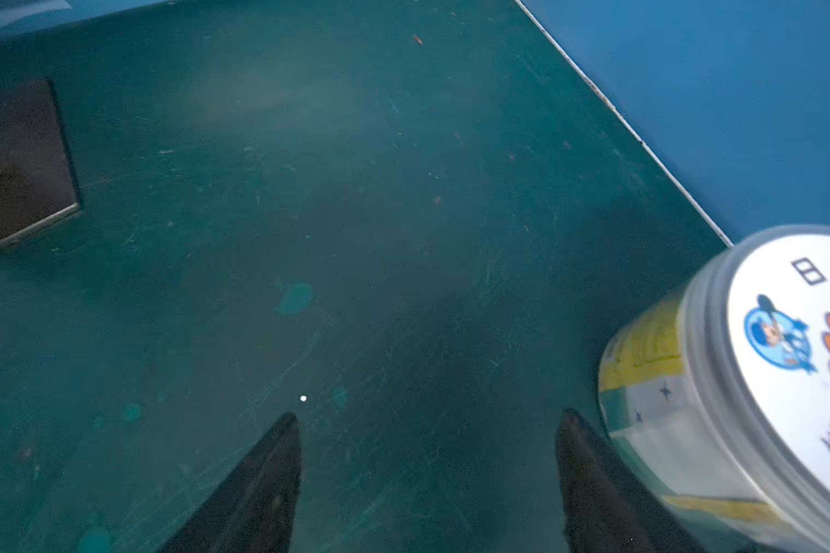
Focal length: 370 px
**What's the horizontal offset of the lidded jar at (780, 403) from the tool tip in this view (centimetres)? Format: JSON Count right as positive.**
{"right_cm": 8.9}

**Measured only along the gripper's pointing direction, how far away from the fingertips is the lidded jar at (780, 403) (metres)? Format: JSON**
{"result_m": 0.006}

